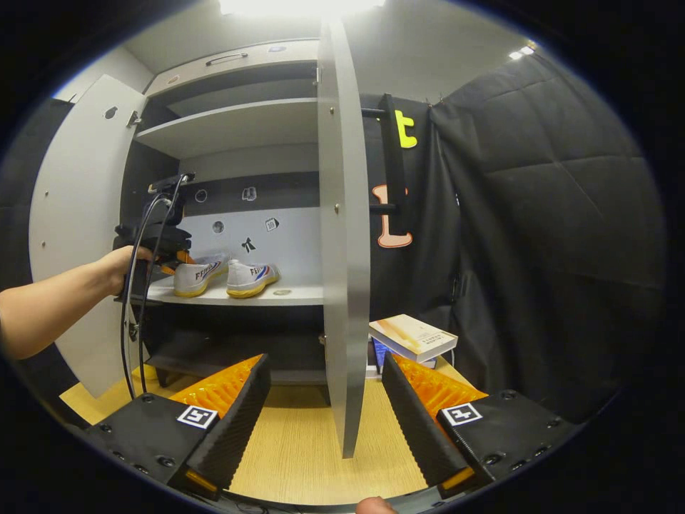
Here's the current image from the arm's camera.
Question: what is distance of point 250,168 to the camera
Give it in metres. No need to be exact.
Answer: 0.61

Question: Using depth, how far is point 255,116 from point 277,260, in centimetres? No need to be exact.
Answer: 46

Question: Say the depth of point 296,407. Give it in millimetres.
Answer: 414

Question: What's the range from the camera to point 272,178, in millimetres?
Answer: 625

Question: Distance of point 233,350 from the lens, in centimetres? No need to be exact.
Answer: 48

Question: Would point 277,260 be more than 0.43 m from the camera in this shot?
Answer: yes

